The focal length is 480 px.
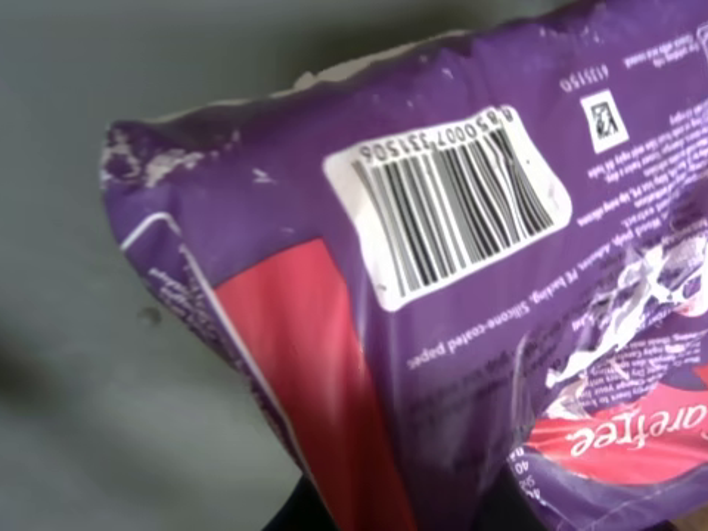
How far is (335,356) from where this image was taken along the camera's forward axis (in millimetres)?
68

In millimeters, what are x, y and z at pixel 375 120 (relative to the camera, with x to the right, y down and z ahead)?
(3, -22, 74)

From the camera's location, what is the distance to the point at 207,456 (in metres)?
0.179

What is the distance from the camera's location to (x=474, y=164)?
0.074 m

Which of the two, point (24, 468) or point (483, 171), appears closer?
point (483, 171)

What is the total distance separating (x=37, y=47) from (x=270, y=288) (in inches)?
5.10

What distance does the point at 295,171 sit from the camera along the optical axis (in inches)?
2.77

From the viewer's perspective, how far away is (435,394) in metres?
0.070

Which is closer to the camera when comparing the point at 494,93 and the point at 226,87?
the point at 494,93

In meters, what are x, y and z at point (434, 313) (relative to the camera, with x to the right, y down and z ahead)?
(0.012, 0.007, 0.070)

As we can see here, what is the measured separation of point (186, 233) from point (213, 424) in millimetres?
129

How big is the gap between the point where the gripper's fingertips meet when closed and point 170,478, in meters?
0.118

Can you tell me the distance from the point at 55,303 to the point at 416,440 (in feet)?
0.450

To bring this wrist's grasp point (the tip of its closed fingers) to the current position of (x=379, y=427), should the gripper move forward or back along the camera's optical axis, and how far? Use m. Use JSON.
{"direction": "back", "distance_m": 0.027}

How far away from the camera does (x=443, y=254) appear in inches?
2.78

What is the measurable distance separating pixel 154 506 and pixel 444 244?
6.41 inches

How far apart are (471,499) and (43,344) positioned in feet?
0.492

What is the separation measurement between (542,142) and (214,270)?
0.055 metres

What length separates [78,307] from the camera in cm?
16.1

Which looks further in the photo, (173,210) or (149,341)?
(149,341)

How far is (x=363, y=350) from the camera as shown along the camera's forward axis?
6.8cm

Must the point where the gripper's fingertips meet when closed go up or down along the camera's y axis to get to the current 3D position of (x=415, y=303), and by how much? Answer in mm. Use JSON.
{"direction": "up", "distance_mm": 29}

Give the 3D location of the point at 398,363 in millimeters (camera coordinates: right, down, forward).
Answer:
(7, 14, 69)

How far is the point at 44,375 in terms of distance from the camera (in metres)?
0.162

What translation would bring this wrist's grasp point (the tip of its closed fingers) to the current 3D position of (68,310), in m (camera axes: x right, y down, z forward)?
(-0.098, -0.020, 0.065)
